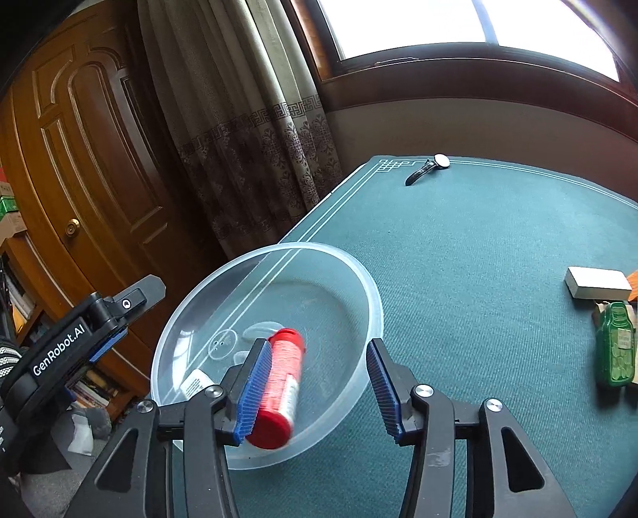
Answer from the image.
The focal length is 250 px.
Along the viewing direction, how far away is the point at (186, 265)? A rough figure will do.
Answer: 107 centimeters.
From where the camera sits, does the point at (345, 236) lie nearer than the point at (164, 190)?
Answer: Yes.
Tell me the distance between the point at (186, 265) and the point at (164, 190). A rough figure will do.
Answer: 38 centimeters.
